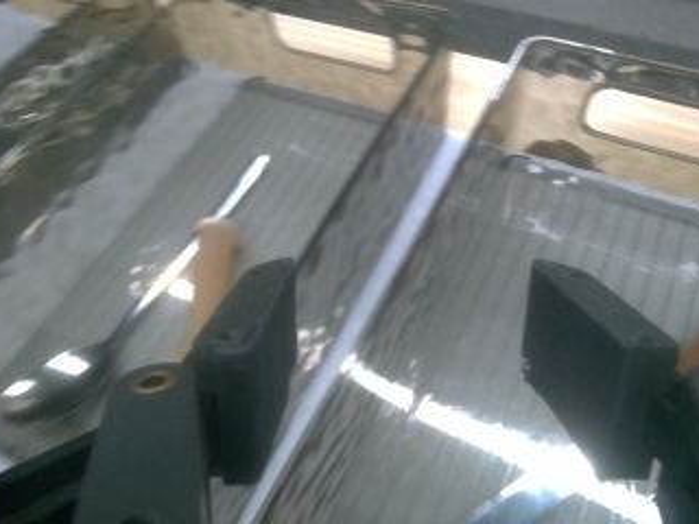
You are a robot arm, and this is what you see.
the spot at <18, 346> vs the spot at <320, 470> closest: the spot at <320, 470>
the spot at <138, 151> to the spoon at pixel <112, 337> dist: 10.7 cm
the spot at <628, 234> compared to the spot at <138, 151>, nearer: the spot at <628, 234>
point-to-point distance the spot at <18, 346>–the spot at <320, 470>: 19.1 cm
